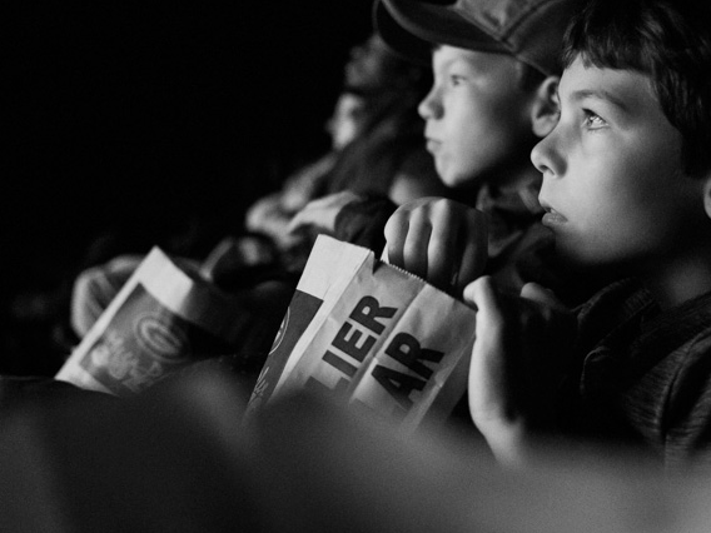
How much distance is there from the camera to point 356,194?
1187 mm

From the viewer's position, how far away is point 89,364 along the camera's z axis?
3.00 feet

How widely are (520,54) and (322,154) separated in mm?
1014

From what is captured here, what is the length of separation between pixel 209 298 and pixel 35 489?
1.79 feet

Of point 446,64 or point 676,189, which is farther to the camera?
point 446,64

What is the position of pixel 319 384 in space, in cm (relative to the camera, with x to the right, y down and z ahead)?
(-2, 6, 59)

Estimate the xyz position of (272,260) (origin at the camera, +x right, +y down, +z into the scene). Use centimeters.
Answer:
(-9, -1, 119)

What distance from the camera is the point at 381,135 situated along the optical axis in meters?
1.42

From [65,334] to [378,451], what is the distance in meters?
1.14

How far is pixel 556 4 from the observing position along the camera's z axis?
1.07m

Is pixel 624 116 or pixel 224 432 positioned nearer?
pixel 224 432

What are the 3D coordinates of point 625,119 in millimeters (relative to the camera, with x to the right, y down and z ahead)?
(182, -99, 712)

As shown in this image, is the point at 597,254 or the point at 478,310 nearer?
the point at 478,310

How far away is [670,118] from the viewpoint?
0.71 meters

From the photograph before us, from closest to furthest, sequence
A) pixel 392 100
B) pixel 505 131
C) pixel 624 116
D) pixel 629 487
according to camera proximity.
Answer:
pixel 629 487 → pixel 624 116 → pixel 505 131 → pixel 392 100

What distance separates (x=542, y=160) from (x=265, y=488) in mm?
464

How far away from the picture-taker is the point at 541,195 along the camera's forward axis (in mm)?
748

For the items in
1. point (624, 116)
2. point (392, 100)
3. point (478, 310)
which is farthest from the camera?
point (392, 100)

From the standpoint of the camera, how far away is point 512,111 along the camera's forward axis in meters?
1.09

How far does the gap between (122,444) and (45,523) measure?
3 cm

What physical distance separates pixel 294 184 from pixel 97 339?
890mm

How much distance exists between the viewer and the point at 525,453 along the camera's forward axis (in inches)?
20.7

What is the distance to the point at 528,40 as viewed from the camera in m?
1.04
